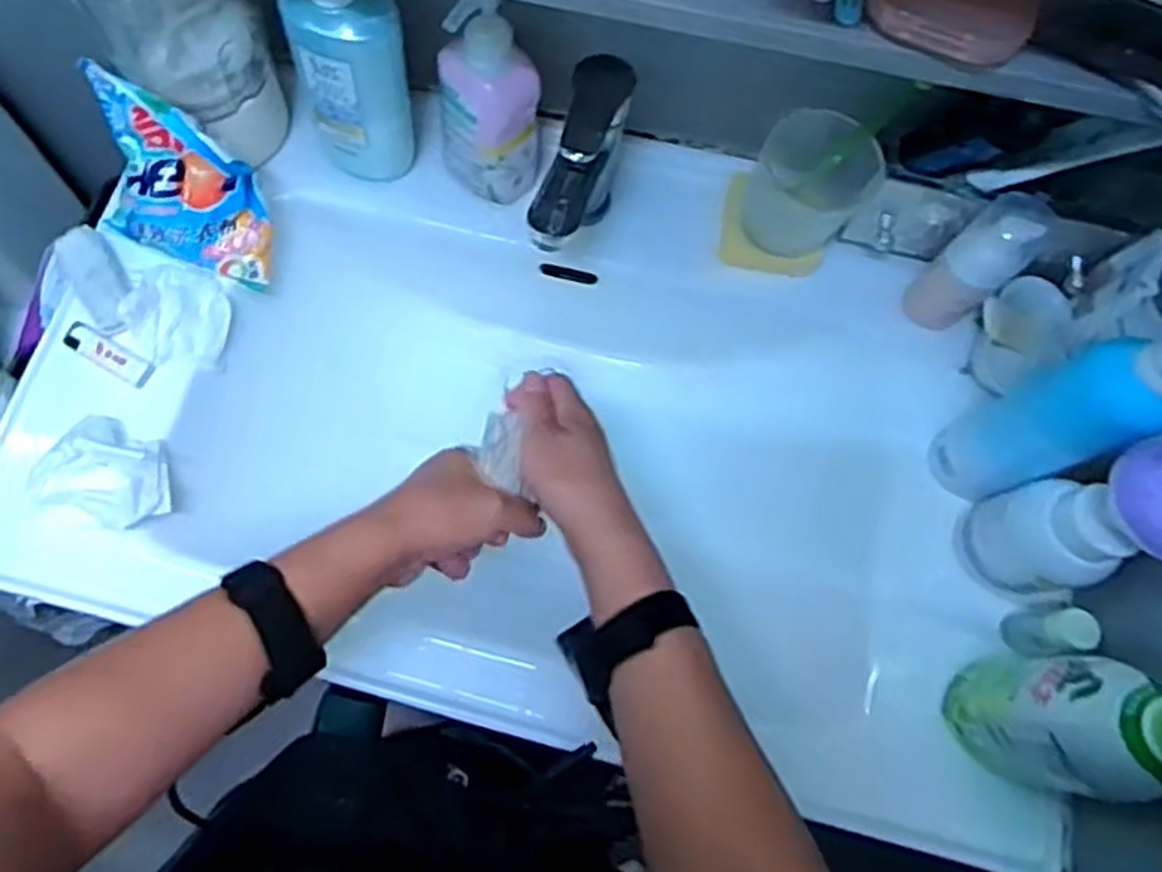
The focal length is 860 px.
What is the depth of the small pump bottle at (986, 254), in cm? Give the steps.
Edge pixels: (917, 325), (1042, 202)
Physical span ≈ 13.2 cm
Span in pixels = √((1042 − 917)² + (325 − 202)²) = 175 px
Depth = focal length × physical span ÷ span in pixels = 860 × 13.2 ÷ 175 = 64.9 cm
